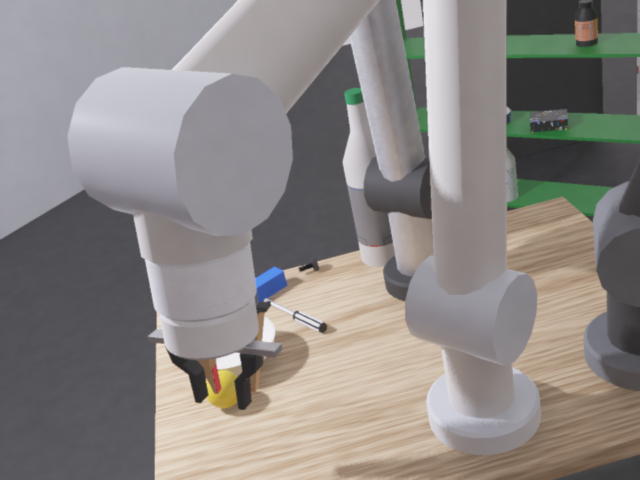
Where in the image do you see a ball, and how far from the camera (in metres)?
(226, 393), 1.044 metres

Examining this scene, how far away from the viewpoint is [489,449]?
897 millimetres

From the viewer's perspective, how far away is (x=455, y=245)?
819mm

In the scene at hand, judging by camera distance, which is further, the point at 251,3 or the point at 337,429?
the point at 337,429

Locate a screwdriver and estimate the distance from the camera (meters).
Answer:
(302, 318), 1.201 meters

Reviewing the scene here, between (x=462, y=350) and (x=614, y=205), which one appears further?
(x=614, y=205)

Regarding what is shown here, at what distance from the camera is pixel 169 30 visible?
4.431 m

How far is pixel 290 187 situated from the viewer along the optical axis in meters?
3.594

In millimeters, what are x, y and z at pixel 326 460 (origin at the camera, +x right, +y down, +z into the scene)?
(8, 270, 950)

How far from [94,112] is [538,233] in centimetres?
96.2

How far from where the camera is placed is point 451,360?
891mm

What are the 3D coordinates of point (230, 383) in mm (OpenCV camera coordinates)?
(-121, 195, 1050)

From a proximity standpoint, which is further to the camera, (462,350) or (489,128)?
(462,350)

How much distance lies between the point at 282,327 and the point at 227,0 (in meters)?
3.951

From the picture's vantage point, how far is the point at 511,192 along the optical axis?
84.45 inches

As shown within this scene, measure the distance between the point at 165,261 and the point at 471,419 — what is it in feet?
1.720

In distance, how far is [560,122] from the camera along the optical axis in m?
1.979

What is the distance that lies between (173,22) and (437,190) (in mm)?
3947

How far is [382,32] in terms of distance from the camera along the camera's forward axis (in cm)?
100.9
